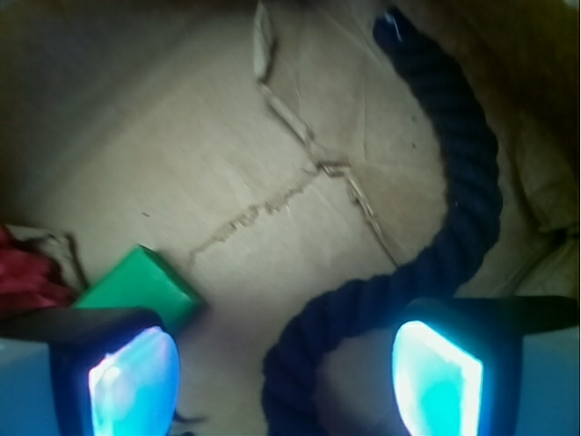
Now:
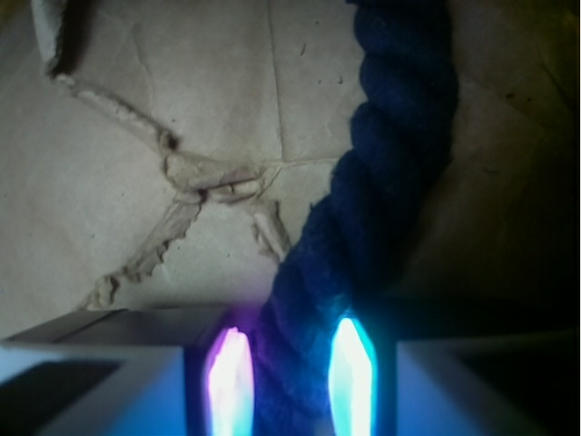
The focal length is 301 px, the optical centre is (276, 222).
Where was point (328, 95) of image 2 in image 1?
[390, 132]
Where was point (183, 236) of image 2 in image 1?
[301, 191]
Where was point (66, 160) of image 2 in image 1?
[229, 134]
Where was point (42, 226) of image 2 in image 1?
[203, 171]
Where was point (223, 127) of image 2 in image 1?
[334, 136]
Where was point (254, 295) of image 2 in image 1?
[339, 229]
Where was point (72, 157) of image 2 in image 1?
[234, 133]
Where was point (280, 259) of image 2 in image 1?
[356, 211]
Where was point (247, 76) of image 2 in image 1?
[350, 113]
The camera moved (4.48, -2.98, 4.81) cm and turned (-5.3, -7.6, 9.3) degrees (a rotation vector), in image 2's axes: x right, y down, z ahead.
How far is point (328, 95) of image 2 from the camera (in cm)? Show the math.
Match in image 1: (390, 132)
Lens distortion: small
Without the rotation = (390, 132) rotated by (5.3, 7.6, -9.3) degrees = (423, 72)
Parallax in x = 423 − 328 = 95 px
Pixels from centre = 423 − 276 = 147 px
Depth = (focal length × move right − pixels from centre × move ahead) ÷ parallax = (301 × 4.48 − 147 × 4.81) ÷ 95 = (1348.48 − 707.07) ÷ 95 = 641.41 ÷ 95 = 6.8 cm
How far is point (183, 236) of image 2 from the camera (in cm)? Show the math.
Match in image 1: (301, 191)
Lens distortion: small
Without the rotation = (301, 191) rotated by (5.3, 7.6, -9.3) degrees = (335, 155)
Parallax in x = 335 − 183 = 152 px
Pixels from centre = 335 − 276 = 59 px
Depth = (focal length × move right − pixels from centre × move ahead) ÷ parallax = (301 × 4.48 − 59 × 4.81) ÷ 152 = (1348.48 − 283.79) ÷ 152 = 1064.69 ÷ 152 = 7.0 cm
